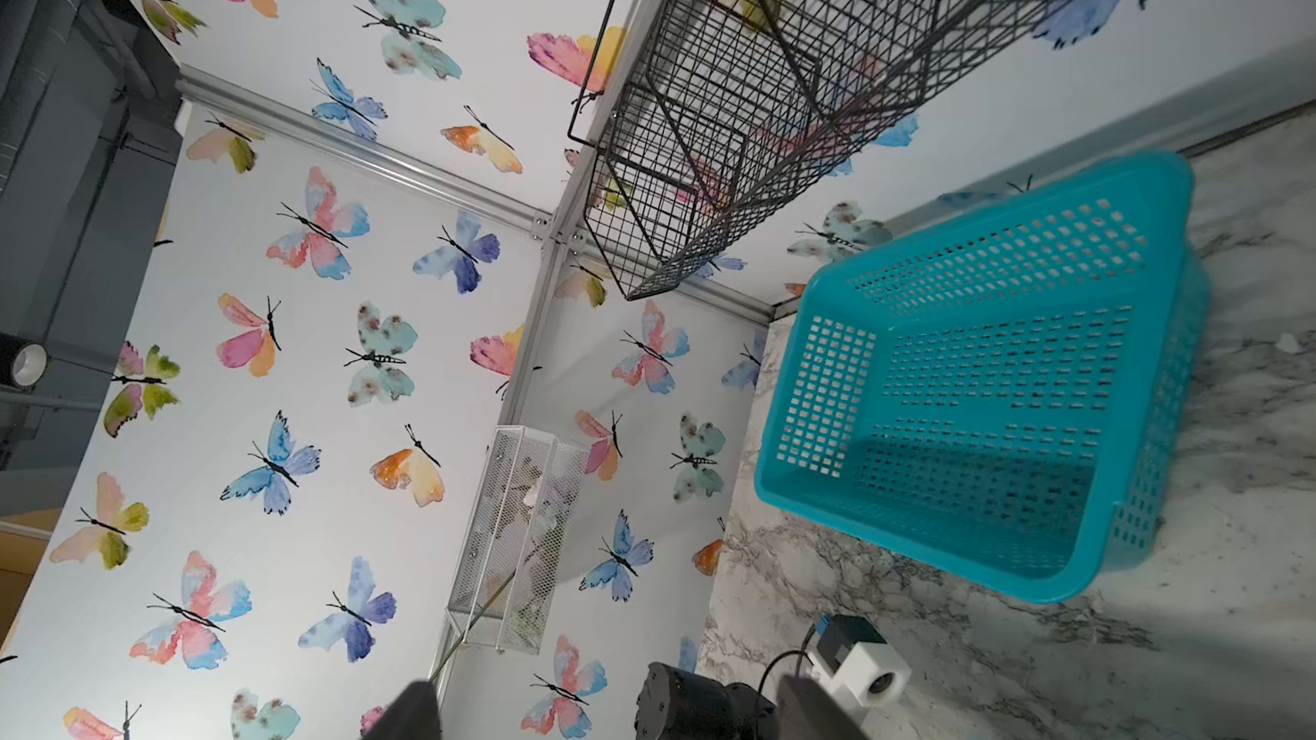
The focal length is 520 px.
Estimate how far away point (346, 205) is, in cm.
78.8
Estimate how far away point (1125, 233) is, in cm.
35.1
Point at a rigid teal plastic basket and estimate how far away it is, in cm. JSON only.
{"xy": [895, 537], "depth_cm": 40.5}
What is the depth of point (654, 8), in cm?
40.7
